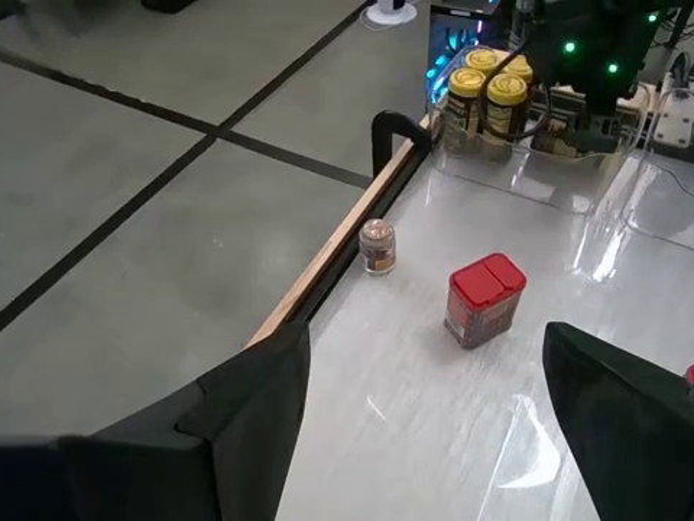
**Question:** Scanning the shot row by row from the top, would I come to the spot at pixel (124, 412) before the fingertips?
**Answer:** No.

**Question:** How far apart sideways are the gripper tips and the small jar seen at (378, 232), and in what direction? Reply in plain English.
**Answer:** It comes to 2.4 centimetres left.

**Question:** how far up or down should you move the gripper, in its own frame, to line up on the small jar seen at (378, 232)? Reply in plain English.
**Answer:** Go 8.7 centimetres down.

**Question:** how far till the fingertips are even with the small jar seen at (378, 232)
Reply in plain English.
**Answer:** I'd say 40.0 centimetres.

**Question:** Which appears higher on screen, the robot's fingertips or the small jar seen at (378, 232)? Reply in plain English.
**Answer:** The small jar seen at (378, 232) is higher in the photo.

